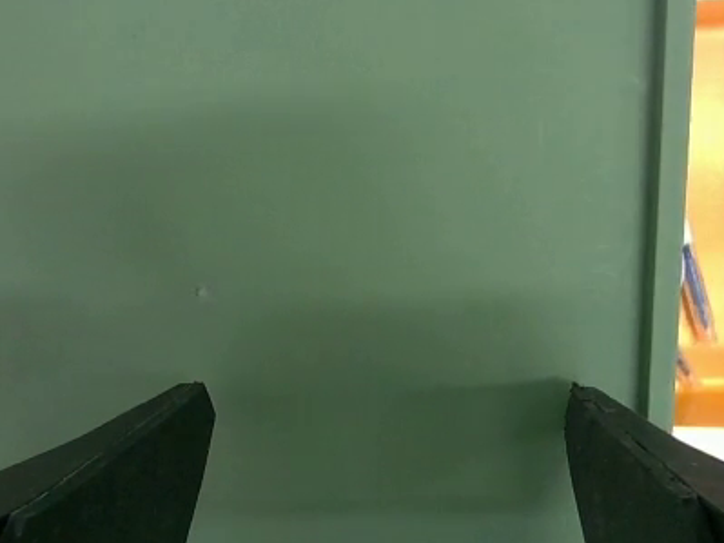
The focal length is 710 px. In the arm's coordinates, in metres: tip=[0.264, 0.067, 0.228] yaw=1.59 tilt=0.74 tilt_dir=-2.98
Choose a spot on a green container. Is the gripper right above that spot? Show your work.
Green container: at (323, 148)
Where the gripper would land: (385, 392)
Gap right in the image ≈ -0.012 m
Gap up in the image ≈ 0.051 m
Image right, in the arm's axes = (cos(yaw), sin(yaw)) = (cos(1.59), sin(1.59)) = (-0.019, 1.000)
Image up, in the arm's axes = (-sin(yaw), cos(yaw)) = (-1.000, -0.019)
Move = gap right × image right + gap up × image up = -0.012 × (-0.019, 1.000) + 0.051 × (-1.000, -0.019) = (-0.051, -0.013) m
New position = tip + move = (0.264, 0.067) + (-0.051, -0.013) = (0.213, 0.054) m
Length of the move = √((-0.051)² + (-0.013)²) = 0.053 m
Lined up (within 0.02 m)? 0.053 ≥ 0.02, so no
